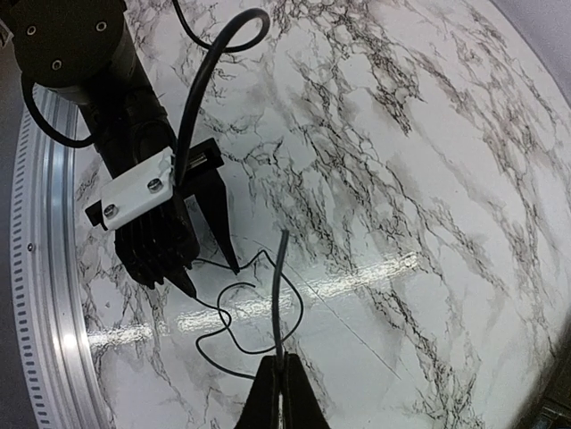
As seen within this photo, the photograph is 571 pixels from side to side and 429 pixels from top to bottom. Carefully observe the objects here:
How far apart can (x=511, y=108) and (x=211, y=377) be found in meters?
0.465

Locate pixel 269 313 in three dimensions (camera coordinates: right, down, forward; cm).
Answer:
(-0.7, 8.9, 26.1)

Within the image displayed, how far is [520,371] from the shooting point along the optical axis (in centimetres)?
22.0

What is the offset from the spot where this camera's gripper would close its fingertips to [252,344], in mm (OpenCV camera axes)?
(-24, 65, 160)

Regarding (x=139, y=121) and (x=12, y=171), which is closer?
(x=139, y=121)

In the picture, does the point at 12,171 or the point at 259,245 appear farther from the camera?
the point at 12,171

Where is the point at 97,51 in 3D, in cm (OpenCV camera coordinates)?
(-8.1, -7.2, 11.0)

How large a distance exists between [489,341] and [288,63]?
1.234 feet

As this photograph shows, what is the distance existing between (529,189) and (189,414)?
1.419ft

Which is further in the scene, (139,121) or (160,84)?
(160,84)

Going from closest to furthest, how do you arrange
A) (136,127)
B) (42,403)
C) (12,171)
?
1. (136,127)
2. (42,403)
3. (12,171)

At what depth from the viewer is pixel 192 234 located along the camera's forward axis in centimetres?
13.0

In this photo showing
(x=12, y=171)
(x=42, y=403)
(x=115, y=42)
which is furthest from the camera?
(x=12, y=171)

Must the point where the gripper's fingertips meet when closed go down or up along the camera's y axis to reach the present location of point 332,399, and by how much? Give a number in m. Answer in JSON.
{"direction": "down", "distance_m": 0.114}

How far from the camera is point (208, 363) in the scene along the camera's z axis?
0.251m

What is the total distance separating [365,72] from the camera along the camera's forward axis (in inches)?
12.94

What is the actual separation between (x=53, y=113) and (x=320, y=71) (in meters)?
0.384

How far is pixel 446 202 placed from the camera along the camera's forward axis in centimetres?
27.8

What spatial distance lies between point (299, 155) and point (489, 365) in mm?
289

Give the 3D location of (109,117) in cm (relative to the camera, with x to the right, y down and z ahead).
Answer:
(-11.4, -6.4, 18.0)

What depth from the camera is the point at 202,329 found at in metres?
0.260

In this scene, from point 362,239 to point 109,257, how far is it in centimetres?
25.4

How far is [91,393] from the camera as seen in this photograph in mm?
246

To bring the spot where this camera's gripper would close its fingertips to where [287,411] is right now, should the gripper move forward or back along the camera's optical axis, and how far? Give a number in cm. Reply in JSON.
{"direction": "back", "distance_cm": 2.9}

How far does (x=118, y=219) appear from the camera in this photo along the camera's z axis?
126 mm

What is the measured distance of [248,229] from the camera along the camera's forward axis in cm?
28.4

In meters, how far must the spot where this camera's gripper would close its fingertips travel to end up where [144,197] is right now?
0.093
